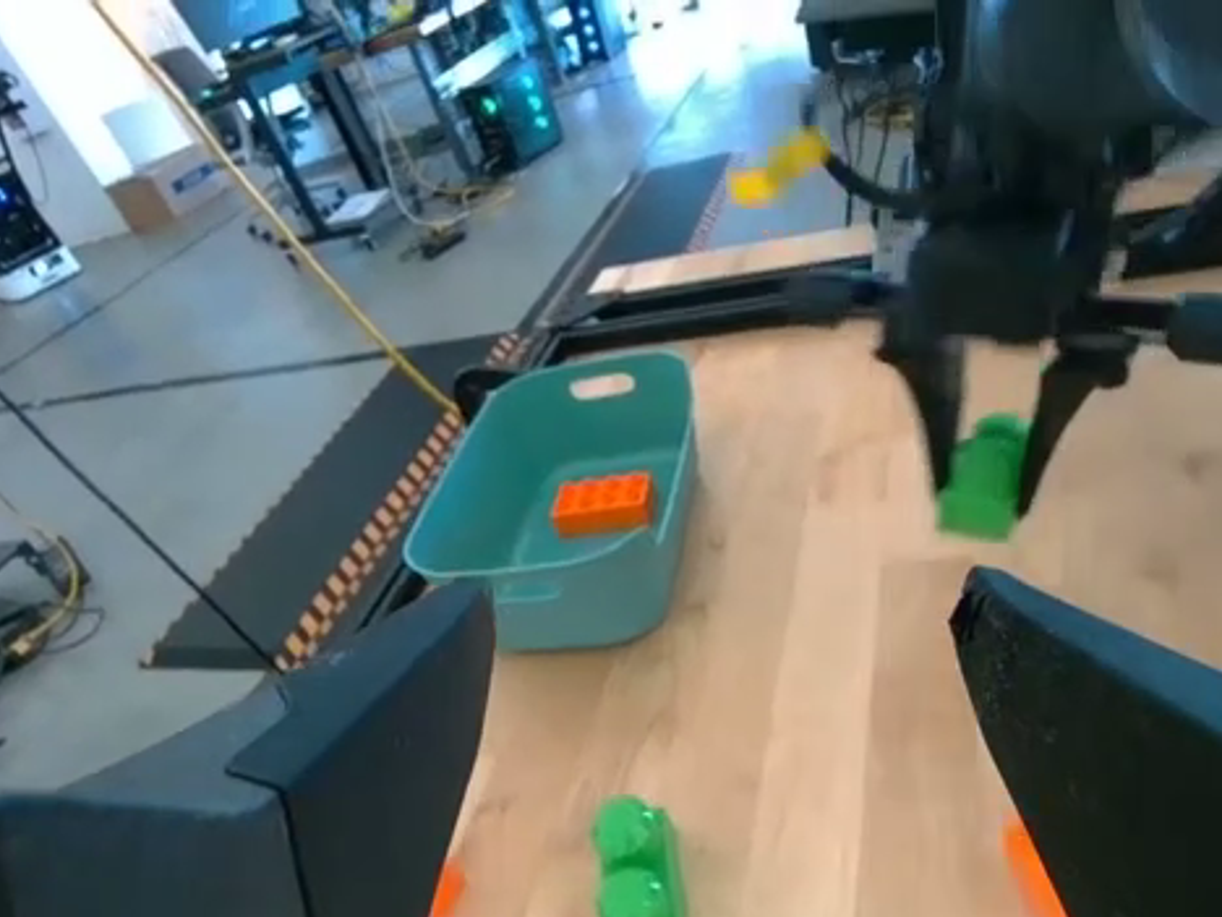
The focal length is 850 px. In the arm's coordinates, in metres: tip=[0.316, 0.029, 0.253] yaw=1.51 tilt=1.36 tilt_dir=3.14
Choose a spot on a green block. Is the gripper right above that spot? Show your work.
Green block: at (633, 837)
Going straight down, the gripper lands: below the picture
Offset right in the picture ≈ -0.079 m
Offset up in the picture ≈ 0.128 m
Picture right, in the arm's axes = (cos(yaw), sin(yaw)) = (cos(1.51), sin(1.51)) = (0.061, 0.998)
Picture up, in the arm's axes = (-sin(yaw), cos(yaw)) = (-0.998, 0.061)
Move = offset right × picture right + offset up × picture up = -0.079 × (0.061, 0.998) + 0.128 × (-0.998, 0.061) = (-0.133, -0.071) m
Target = tip + move = (0.316, 0.029) + (-0.133, -0.071) = (0.183, -0.042) m
Length of the move = √((-0.133)² + (-0.071)²) = 0.151 m
Lined up (within 0.02 m)? 0.151 ≥ 0.02, so no
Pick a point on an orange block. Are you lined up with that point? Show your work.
Orange block: at (604, 505)
Going straight down, the gripper lands: below the picture
Offset right in the picture ≈ -0.103 m
Offset up in the picture ≈ 0.377 m
Picture right, in the arm's axes = (cos(yaw), sin(yaw)) = (cos(1.51), sin(1.51)) = (0.061, 0.998)
Picture up, in the arm's axes = (-sin(yaw), cos(yaw)) = (-0.998, 0.061)
Move = offset right × picture right + offset up × picture up = -0.103 × (0.061, 0.998) + 0.377 × (-0.998, 0.061) = (-0.383, -0.080) m
Target = tip + move = (0.316, 0.029) + (-0.383, -0.080) = (-0.067, -0.051) m
Length of the move = √((-0.383)² + (-0.080)²) = 0.391 m
Lined up (within 0.02 m)? 0.391 ≥ 0.02, so no
